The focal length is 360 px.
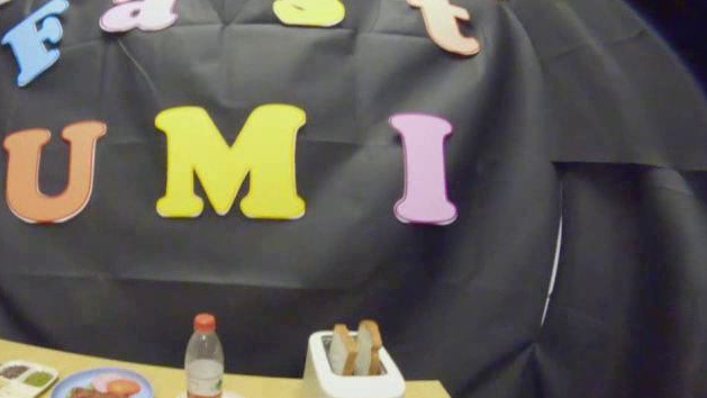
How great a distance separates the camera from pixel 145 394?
472mm

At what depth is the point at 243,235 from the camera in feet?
2.57

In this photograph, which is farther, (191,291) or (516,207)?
(516,207)

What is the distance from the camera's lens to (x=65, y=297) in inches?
25.68

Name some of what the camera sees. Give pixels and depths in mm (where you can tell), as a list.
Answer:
- small divided dish (16, 381): 365 mm
- clear bottle (204, 370)

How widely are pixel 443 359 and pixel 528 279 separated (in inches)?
12.89

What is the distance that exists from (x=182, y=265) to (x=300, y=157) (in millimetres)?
397

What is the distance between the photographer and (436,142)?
87.8cm

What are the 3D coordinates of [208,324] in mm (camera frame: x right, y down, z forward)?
(-198, 200, 446)

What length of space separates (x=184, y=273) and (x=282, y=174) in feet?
1.14

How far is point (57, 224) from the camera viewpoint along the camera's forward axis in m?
0.67

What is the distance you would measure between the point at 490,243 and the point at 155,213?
2.662 feet

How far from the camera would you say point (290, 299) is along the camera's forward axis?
78.8 cm

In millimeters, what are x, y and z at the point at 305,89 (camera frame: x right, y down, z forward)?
(-93, -310, 853)

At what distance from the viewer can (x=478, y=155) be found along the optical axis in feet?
2.92

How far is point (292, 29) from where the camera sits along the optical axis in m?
0.87

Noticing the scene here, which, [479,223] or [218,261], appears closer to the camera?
[218,261]
